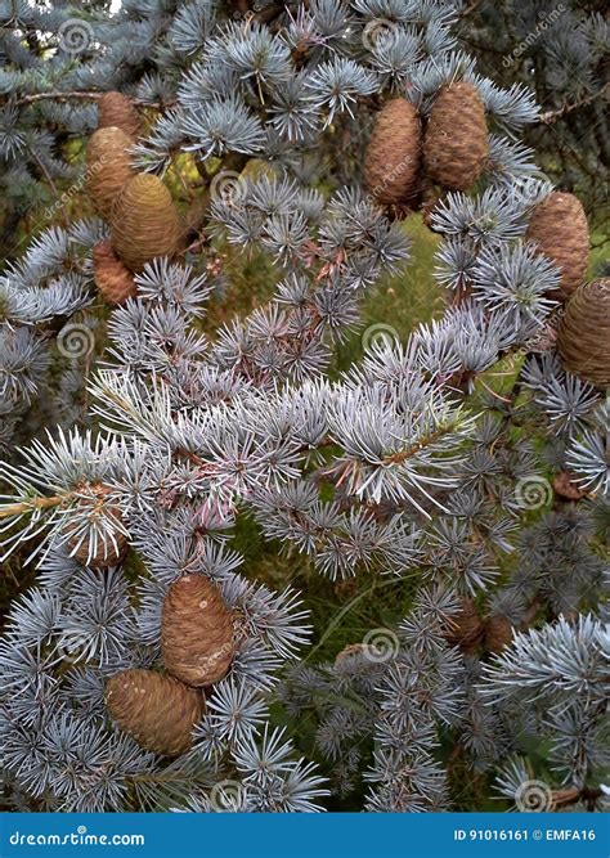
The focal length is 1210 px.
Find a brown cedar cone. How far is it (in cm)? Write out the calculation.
Location: (196, 632)
Endpoints: (189, 575), (202, 684)
Size in pixels = √((202 - 189)² + (684 - 575)²) = 110 px
Actual size ≈ 7.7 cm
Distance = focal length × actual size / size in pixels = 1210 × 7.7 / 110 = 84.7 cm
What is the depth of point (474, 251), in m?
0.93
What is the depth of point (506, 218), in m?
0.93
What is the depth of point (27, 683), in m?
0.98
